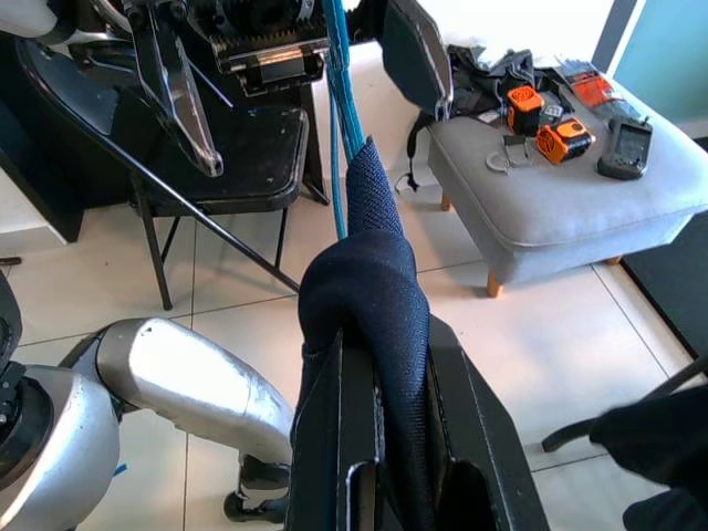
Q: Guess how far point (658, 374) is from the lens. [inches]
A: 39.1 in, roughly.
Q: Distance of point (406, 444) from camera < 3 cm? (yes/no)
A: No.
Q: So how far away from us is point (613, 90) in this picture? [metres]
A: Roughly 1.054 m from the viewpoint.
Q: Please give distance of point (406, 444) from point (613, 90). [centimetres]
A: approx 122.8 cm
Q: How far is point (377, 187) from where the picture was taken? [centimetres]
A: 11.4 cm.
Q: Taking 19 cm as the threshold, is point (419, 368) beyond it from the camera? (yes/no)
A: No.
